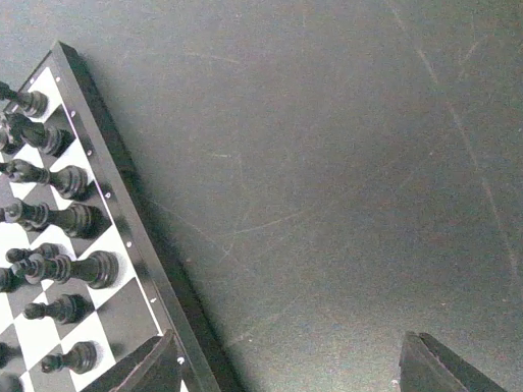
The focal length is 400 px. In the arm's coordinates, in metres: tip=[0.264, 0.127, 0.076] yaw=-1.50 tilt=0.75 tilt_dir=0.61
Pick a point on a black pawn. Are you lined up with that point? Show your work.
Black pawn: at (80, 358)
Going straight down, the gripper lands at: (364, 328)
Error right in the image ≈ -0.136 m
Error up in the image ≈ -0.018 m
Image right, in the arm's axes = (cos(yaw), sin(yaw)) = (cos(-1.50), sin(-1.50)) = (0.071, -0.997)
Image up, in the arm's axes = (-sin(yaw), cos(yaw)) = (0.997, 0.071)
Move = error right * image right + error up * image up = -0.136 * (0.071, -0.997) + (-0.018) * (0.997, 0.071) = (-0.028, 0.134) m
New position = tip + move = (0.264, 0.127) + (-0.028, 0.134) = (0.236, 0.261) m
Distance to move = sqrt((-0.028)^2 + 0.134^2) = 0.137 m
Lined up (within 0.02 m)? 0.137 >= 0.02, so no
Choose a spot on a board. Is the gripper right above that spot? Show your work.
Board: at (132, 312)
Going straight down, the gripper lands at: (364, 328)
Error right in the image ≈ -0.108 m
Error up in the image ≈ 0.005 m
Image right, in the arm's axes = (cos(yaw), sin(yaw)) = (cos(-1.50), sin(-1.50)) = (0.071, -0.997)
Image up, in the arm's axes = (-sin(yaw), cos(yaw)) = (0.997, 0.071)
Move = error right * image right + error up * image up = -0.108 * (0.071, -0.997) + 0.005 * (0.997, 0.071) = (-0.003, 0.108) m
New position = tip + move = (0.264, 0.127) + (-0.003, 0.108) = (0.261, 0.235) m
Distance to move = sqrt((-0.003)^2 + 0.108^2) = 0.108 m
Lined up (within 0.02 m)? 0.108 >= 0.02, so no
